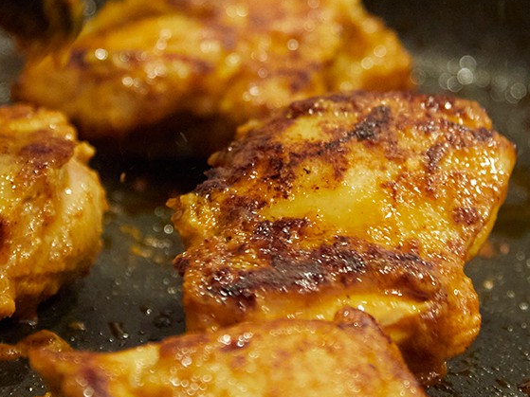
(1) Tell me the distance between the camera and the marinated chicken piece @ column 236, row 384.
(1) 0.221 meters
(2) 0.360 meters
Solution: (2) 0.360 meters
